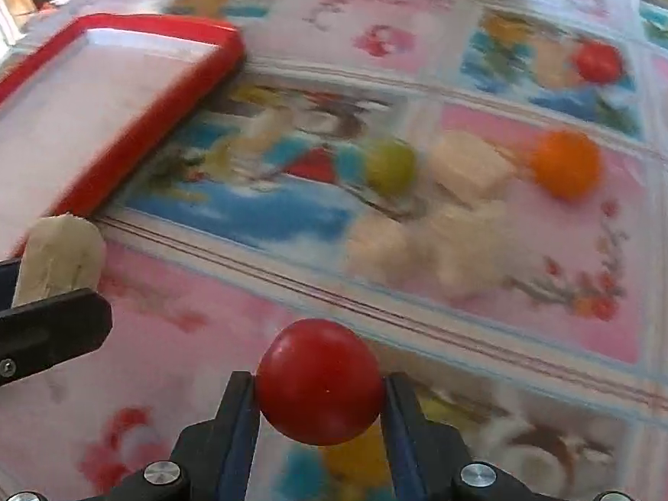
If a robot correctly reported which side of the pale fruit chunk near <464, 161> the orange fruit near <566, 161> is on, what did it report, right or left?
right
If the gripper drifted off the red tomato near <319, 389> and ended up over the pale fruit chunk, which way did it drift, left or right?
right
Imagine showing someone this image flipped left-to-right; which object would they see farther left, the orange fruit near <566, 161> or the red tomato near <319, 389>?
the orange fruit
